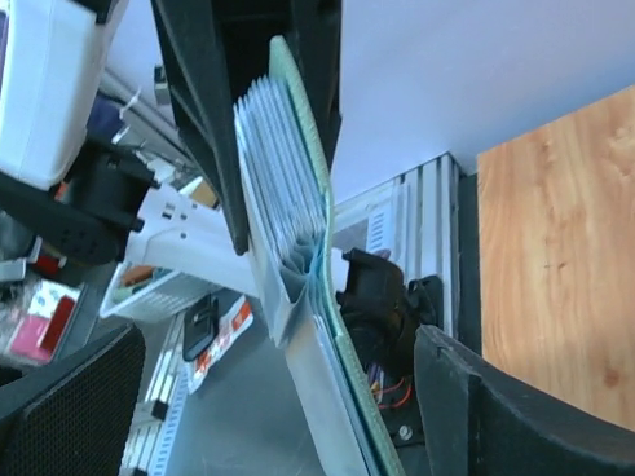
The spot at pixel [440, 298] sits 24.9 inches from the camera.
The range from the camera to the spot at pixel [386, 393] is 22.9 inches.
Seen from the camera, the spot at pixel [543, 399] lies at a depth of 3.7 inches.
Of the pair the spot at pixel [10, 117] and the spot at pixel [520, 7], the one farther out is the spot at pixel [520, 7].
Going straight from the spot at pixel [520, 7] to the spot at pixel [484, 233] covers 9.8 inches.
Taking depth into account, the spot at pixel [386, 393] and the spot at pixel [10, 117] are 16.9 inches apart.
